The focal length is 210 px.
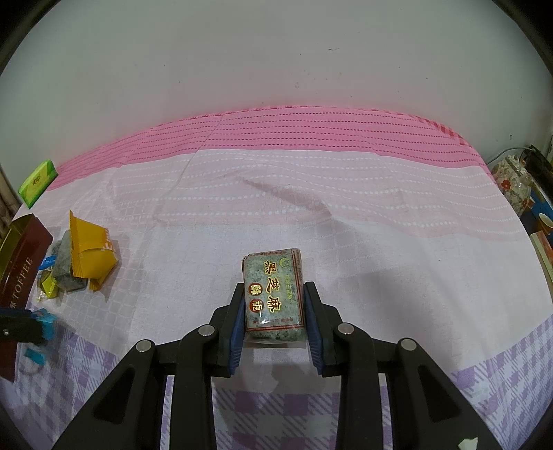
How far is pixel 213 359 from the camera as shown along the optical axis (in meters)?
0.066

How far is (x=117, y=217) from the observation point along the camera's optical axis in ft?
0.597

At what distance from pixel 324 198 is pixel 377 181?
6.7cm

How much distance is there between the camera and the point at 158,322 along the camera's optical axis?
4.48 inches

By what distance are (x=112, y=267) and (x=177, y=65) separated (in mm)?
351

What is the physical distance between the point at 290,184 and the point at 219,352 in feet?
0.513

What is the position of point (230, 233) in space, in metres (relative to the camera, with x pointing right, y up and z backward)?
(-0.034, 0.002, -0.158)

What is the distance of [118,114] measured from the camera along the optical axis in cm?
31.2

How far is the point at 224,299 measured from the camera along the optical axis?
0.124 m

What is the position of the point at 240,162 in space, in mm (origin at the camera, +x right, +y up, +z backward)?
(-38, 80, -220)

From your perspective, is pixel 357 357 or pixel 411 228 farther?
pixel 411 228

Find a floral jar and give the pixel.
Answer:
(511, 187)

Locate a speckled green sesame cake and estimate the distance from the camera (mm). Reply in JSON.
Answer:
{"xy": [273, 294], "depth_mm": 103}

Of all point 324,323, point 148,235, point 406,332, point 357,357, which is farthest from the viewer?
point 148,235

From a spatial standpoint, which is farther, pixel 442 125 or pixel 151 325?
pixel 442 125

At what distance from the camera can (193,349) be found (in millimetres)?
64

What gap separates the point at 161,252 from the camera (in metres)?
0.150

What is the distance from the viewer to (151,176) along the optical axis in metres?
0.224

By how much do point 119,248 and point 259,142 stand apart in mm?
202
